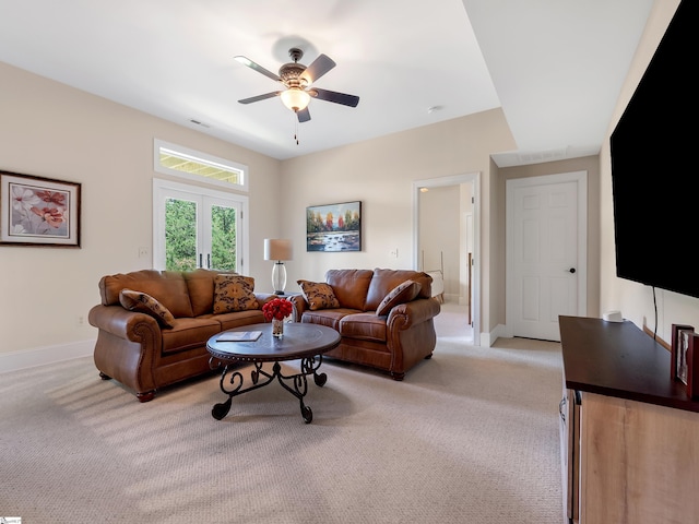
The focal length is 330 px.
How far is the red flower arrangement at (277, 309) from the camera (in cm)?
248.8
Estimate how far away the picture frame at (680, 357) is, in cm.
102.0
